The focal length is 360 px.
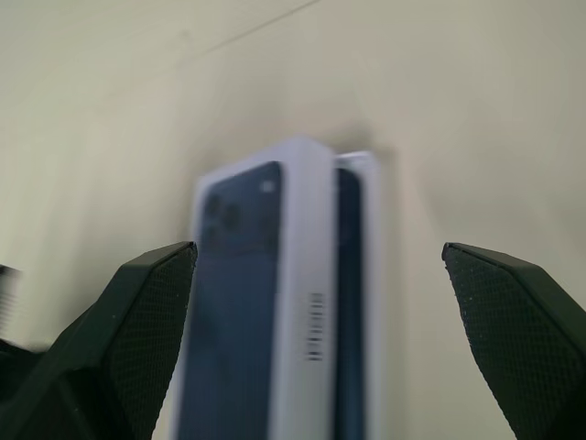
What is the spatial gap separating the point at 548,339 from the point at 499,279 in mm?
16

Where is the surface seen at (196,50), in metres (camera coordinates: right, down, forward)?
(-0.073, -0.135, 0.286)

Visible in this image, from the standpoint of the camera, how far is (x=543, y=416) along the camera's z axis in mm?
64

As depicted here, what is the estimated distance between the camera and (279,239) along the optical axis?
15.5 centimetres

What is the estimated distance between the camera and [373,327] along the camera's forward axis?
0.501ft

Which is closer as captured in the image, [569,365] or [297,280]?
[569,365]

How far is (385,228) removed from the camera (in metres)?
0.164

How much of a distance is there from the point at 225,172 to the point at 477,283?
0.140 meters

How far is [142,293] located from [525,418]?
7.6 cm

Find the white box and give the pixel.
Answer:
[368, 302]

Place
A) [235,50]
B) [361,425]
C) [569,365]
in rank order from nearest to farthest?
[569,365] < [361,425] < [235,50]

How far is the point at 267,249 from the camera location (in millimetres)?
157

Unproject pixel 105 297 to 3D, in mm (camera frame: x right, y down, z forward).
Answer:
(-33, 14, 66)

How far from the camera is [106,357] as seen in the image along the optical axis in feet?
0.182

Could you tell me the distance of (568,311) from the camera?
6.4 centimetres

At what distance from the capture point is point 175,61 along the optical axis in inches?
11.73

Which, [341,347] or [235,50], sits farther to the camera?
[235,50]
